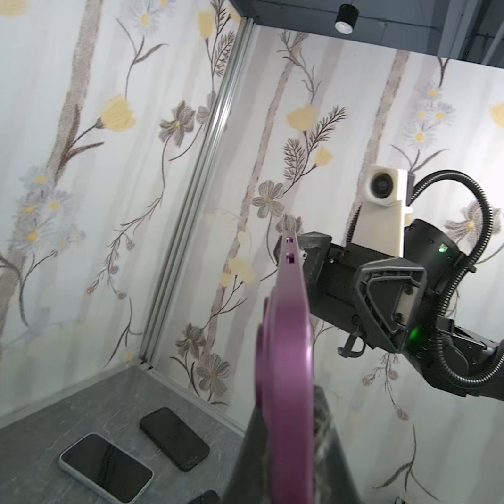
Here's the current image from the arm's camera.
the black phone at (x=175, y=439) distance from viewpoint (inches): 25.6
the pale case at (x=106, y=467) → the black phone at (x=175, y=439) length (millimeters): 134
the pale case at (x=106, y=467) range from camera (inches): 21.5
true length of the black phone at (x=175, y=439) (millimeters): 150
